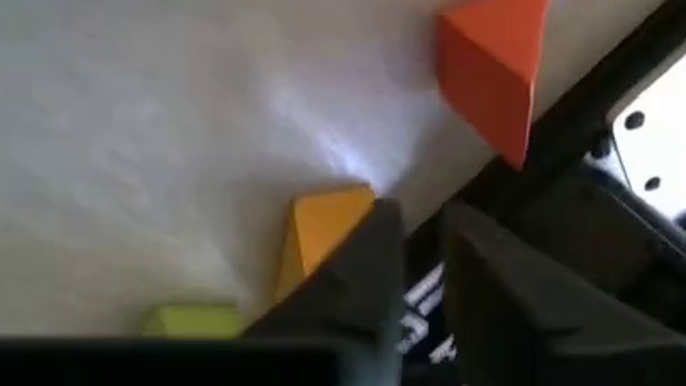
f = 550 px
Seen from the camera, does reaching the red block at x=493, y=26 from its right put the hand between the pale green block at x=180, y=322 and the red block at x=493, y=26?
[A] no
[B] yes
[A] no
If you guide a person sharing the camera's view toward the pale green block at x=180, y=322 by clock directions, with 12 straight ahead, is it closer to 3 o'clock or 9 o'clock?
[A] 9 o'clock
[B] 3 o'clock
[A] 9 o'clock
